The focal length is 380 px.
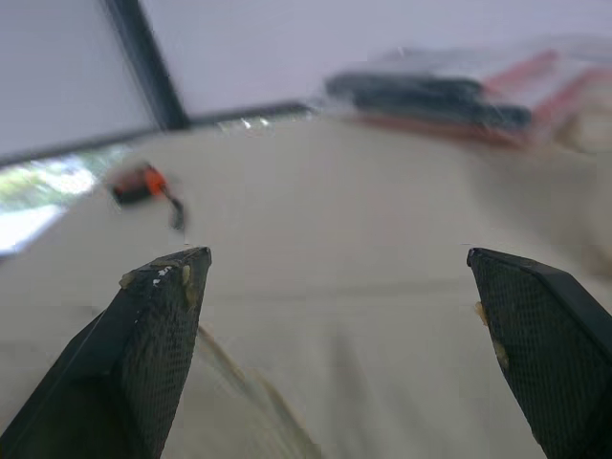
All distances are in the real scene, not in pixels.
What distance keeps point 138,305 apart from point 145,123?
86.6cm

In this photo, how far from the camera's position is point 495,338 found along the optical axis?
0.087 m

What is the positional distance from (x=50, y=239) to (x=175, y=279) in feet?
1.308

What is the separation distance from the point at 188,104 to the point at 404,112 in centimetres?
56.4

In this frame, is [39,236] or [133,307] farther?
[39,236]

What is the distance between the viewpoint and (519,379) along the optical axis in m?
0.078

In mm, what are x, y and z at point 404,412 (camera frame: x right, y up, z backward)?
(45, -80, -165)

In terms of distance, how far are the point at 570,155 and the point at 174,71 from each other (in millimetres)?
747

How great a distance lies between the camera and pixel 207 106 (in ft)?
2.728

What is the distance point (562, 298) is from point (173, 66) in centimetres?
87.5

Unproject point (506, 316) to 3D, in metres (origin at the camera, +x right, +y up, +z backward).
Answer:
(0.045, -0.019, -0.083)

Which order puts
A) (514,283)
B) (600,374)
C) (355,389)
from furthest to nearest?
(355,389) → (514,283) → (600,374)

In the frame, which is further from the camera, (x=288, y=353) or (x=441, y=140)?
(x=441, y=140)

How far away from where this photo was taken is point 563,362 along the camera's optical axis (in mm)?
65

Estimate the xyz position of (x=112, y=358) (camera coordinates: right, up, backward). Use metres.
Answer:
(-0.029, -0.019, -0.057)

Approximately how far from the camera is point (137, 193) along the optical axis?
423mm

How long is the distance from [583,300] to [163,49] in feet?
2.895

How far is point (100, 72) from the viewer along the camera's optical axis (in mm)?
781

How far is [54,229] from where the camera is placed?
1.357 feet

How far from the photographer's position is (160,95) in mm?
794

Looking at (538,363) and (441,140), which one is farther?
(441,140)

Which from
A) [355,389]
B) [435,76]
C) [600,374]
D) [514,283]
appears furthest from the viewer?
[435,76]

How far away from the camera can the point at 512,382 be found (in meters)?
0.080
